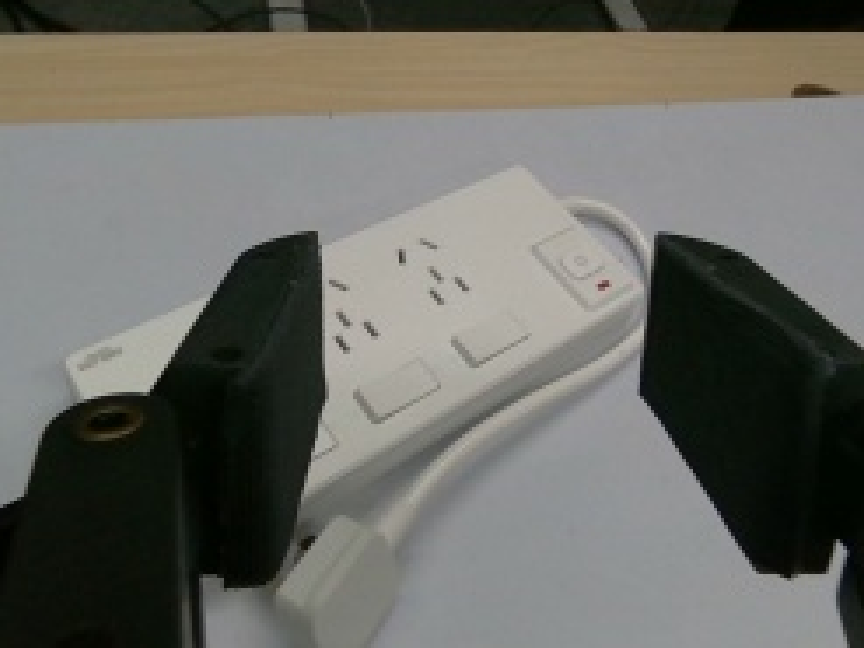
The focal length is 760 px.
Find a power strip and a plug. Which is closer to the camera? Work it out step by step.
Power strip: at (480, 295), depth ≈ 30.0 cm
Plug: at (337, 590), depth ≈ 21.5 cm
Depths: 21.5 < 30.0
Closer to the camera: plug
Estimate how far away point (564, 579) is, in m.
0.26
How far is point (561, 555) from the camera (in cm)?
26.9
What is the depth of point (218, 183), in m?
0.35
